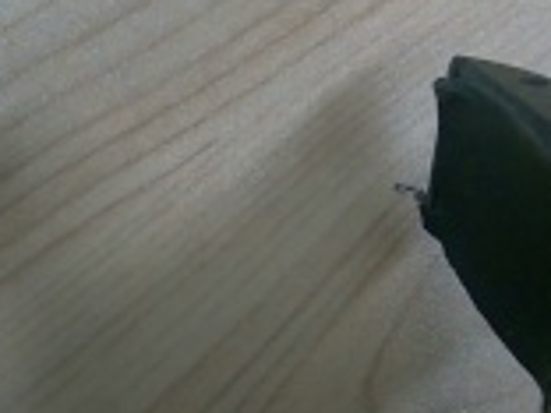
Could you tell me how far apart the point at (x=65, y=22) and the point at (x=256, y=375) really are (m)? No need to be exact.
about 0.06 metres
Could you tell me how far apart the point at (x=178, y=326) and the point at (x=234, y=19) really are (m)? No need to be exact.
about 0.05 metres
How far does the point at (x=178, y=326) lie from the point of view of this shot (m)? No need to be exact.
about 0.11 metres
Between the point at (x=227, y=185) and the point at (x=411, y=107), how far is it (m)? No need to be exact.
about 0.03 metres
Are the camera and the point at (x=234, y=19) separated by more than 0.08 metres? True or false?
true
